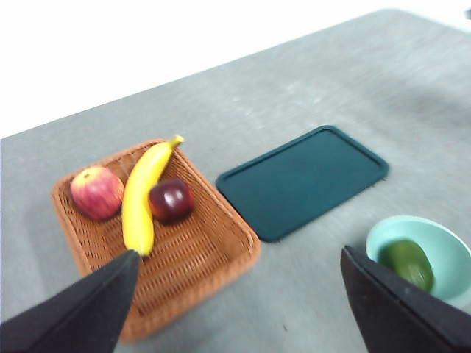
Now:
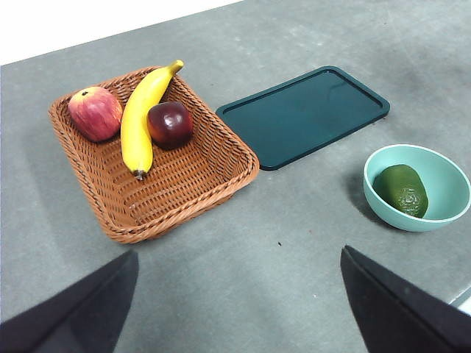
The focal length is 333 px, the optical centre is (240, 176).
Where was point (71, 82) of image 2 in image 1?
[75, 153]
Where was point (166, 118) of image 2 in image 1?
[167, 196]
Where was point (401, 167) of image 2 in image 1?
[405, 242]
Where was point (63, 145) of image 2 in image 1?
[64, 230]
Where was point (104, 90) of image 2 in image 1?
[106, 169]
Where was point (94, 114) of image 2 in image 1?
[95, 196]
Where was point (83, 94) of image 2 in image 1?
[85, 176]
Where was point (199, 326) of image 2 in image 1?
out of view
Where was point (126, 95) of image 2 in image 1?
[128, 169]
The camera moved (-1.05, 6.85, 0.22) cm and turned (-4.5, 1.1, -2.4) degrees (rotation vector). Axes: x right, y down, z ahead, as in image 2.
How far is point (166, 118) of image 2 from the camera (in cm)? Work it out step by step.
Match in image 1: (167, 196)
Lens distortion: small
Corrected for the turn = (167, 196) rotated by (4.5, -1.1, 2.4) degrees = (160, 167)
Shift in y = 167 - 118 = 49 px
Pixels from centre = 167 - 176 = -9 px
Depth = (focal length × move down - pixels from centre × move ahead) / shift = (333 × 6.85 - (-9) × 0.22) / 49 = (2281.05 - (-1.98)) / 49 = 2283.03 / 49 = 46.6 cm
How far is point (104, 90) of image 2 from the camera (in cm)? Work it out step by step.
Match in image 1: (106, 169)
Lens distortion: small
Corrected for the turn = (106, 169) rotated by (4.5, -1.1, 2.4) degrees = (99, 137)
Shift in y = 137 - 90 = 47 px
Pixels from centre = 137 - 176 = -39 px
Depth = (focal length × move down - pixels from centre × move ahead) / shift = (333 × 6.85 - (-39) × 0.22) / 47 = (2281.05 - (-8.58)) / 47 = 2289.63 / 47 = 48.7 cm
